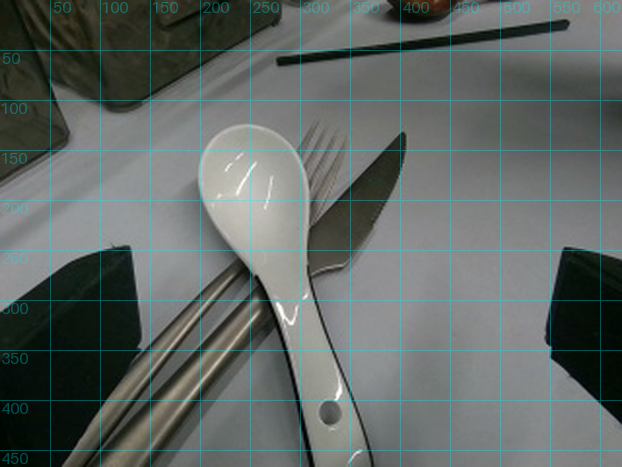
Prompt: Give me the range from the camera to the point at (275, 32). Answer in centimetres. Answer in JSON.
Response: {"result_cm": 28.7}

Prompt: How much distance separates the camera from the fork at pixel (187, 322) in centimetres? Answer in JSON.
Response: {"result_cm": 14.1}

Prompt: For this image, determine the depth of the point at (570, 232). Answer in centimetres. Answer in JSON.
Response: {"result_cm": 18.7}

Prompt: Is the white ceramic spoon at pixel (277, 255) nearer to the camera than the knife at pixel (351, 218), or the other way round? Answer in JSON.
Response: {"result": "white ceramic spoon"}

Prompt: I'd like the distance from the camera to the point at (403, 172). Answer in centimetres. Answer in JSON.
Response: {"result_cm": 20.3}

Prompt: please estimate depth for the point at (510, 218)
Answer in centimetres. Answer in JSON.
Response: {"result_cm": 18.9}

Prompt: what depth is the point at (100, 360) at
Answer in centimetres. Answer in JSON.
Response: {"result_cm": 7.3}

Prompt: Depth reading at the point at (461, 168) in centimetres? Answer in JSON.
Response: {"result_cm": 20.9}

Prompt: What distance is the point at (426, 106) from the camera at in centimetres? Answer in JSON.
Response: {"result_cm": 24.3}

